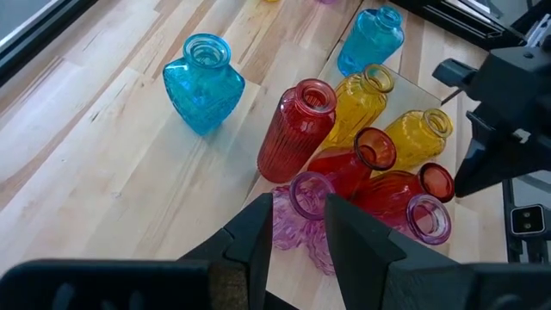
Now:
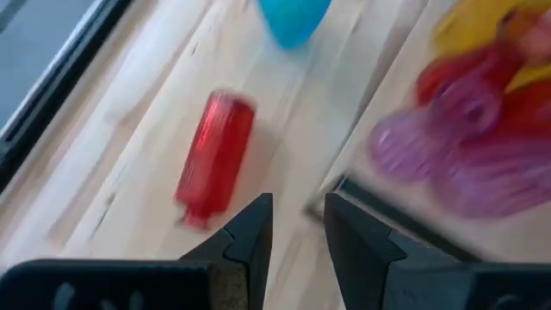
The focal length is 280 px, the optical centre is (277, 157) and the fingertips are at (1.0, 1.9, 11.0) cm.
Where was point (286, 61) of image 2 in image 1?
[191, 132]
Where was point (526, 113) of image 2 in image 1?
[382, 196]
